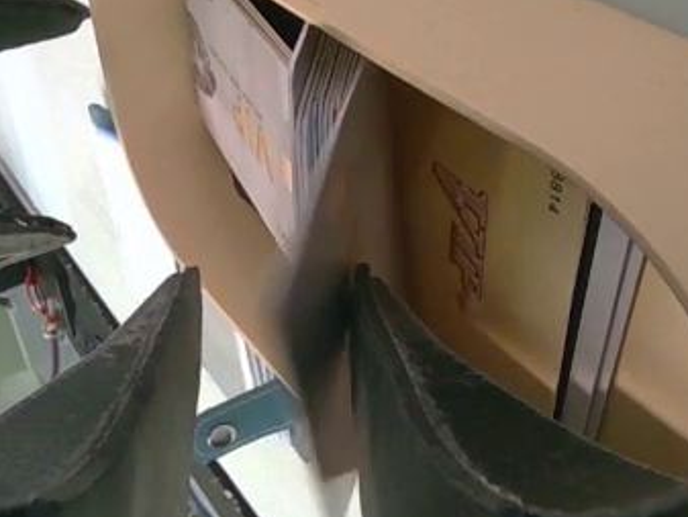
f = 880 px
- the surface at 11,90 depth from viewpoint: 57.8 centimetres.
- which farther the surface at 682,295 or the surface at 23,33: The surface at 23,33.
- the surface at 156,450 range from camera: 9.1 centimetres.
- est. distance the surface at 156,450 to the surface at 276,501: 34.2 centimetres.
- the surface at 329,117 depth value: 16.1 centimetres.
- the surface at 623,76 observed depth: 11.5 centimetres.
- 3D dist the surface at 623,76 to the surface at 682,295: 3.4 centimetres.
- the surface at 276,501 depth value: 42.0 centimetres.
